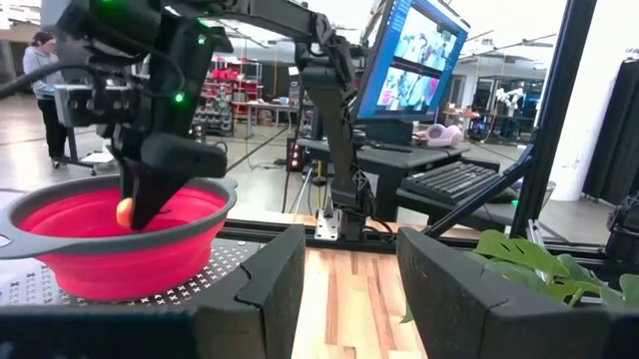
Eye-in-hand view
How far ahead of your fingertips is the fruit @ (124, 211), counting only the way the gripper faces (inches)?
7.6 in

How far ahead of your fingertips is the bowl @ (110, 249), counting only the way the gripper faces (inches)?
4.5 in

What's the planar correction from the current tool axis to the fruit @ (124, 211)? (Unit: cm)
20.8 cm left / 8.1 cm down

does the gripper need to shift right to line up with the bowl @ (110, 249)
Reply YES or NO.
NO

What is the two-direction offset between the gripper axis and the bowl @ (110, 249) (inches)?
6.7 in left / 3.0 in down

